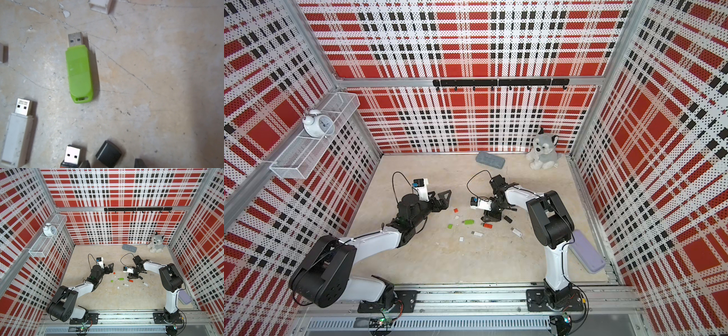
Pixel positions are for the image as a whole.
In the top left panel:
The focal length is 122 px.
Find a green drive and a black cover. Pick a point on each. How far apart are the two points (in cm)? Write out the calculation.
Green drive: at (79, 73), depth ≈ 9.9 cm
Black cover: at (108, 157), depth ≈ 9.8 cm
Difference in the image plane ≈ 6.8 cm
Depth difference = 9.9 - 9.8 = 0.1 cm
Distance = √(difference in the image plane² + depth difference²) = √(6.8² + 0.1²) = 6.8 cm
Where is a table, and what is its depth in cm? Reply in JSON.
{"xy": [199, 87], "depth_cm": 10.1}
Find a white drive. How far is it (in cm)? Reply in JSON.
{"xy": [17, 138], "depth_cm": 10.2}
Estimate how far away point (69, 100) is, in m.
0.109
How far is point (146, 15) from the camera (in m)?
0.107
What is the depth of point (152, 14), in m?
0.107
